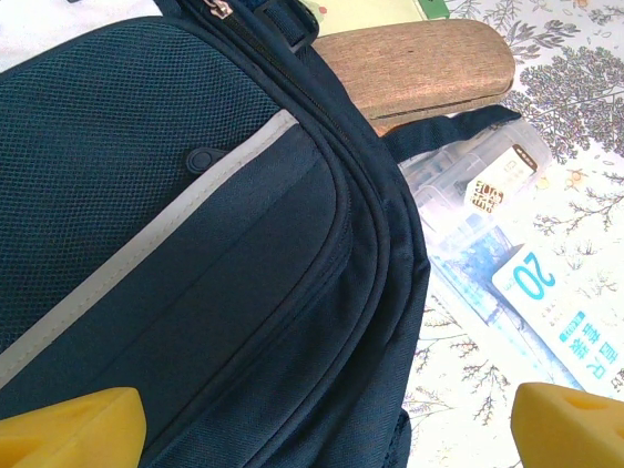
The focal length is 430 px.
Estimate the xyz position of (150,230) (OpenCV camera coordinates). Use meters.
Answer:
(-0.064, -0.001, 0.171)

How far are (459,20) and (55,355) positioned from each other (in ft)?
1.022

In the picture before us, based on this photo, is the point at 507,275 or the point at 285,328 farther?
the point at 507,275

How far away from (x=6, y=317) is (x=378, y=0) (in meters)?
0.308

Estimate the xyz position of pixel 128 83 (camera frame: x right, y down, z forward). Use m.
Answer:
(-0.081, -0.066, 0.193)

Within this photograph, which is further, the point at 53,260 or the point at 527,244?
the point at 527,244

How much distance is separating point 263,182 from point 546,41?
12.12 inches

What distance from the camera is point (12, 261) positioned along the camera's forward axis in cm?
16.1

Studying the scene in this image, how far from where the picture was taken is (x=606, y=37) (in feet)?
1.203

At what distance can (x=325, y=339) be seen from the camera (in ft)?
0.580

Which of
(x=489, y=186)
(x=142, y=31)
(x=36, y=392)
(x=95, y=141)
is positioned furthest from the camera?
(x=489, y=186)

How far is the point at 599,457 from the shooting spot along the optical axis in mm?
64

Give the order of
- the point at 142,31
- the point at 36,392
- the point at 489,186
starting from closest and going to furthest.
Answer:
the point at 36,392, the point at 142,31, the point at 489,186

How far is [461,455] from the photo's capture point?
0.769 ft

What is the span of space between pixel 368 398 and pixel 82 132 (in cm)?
16.0

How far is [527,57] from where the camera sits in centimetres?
34.5

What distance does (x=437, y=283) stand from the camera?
0.879ft

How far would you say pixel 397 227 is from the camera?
0.661 ft

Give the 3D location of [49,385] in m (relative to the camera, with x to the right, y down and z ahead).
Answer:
(-0.092, 0.053, 0.150)

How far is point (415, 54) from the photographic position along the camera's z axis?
0.280m

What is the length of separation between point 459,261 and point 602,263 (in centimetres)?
10.6

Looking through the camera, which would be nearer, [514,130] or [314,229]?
[314,229]

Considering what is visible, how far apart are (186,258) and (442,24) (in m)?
0.240
